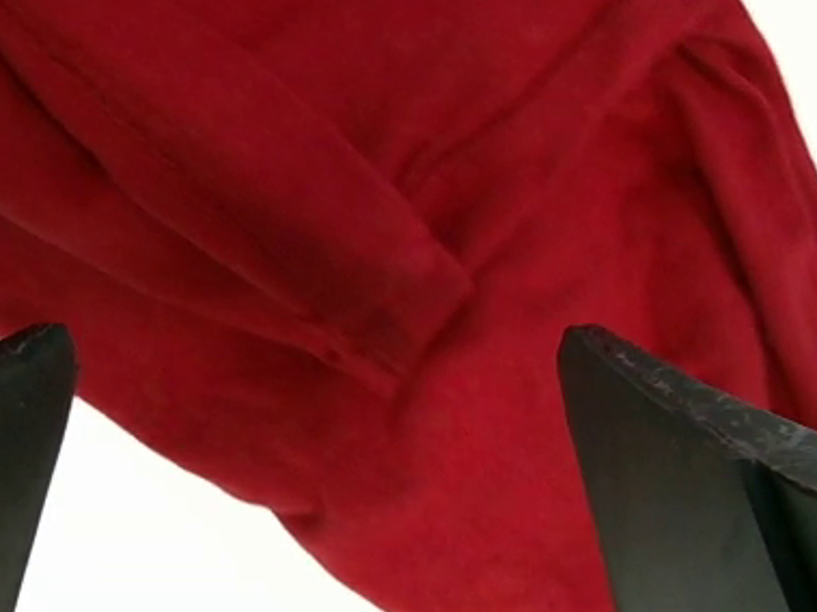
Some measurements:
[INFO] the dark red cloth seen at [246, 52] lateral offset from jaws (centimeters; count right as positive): -1
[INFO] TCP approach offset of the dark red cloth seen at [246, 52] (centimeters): 4
